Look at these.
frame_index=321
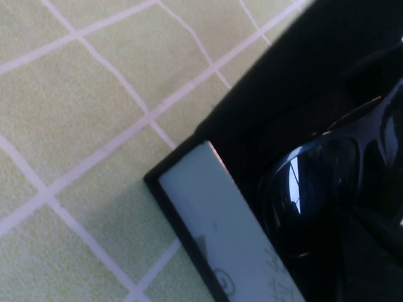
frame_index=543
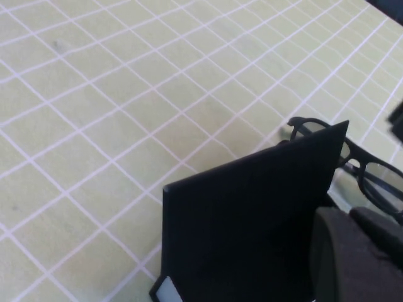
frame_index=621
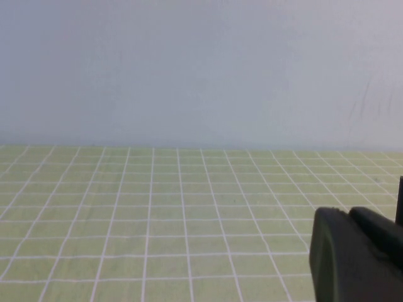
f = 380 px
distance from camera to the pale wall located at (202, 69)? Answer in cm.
approximately 73.6 cm

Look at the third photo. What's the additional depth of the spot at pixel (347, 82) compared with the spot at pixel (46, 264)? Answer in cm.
approximately 34.6 cm

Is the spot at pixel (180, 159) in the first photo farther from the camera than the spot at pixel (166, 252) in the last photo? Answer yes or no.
no

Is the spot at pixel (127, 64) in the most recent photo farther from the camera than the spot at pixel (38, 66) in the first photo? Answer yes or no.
yes

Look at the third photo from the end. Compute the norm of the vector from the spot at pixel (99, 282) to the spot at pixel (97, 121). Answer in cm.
approximately 5.1 cm

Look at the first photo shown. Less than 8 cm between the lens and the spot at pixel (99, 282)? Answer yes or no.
no

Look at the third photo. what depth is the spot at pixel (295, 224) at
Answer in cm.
approximately 53.0 cm

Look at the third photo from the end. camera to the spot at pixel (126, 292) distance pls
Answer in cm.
approximately 11.2 cm

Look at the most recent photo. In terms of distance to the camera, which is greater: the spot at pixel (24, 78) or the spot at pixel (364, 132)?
the spot at pixel (364, 132)

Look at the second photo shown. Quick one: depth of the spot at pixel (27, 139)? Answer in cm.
approximately 30.5 cm

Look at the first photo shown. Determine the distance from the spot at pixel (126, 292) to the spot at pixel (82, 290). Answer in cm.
approximately 1.3 cm

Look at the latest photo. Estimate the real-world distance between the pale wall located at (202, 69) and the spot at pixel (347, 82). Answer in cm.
approximately 29.8 cm

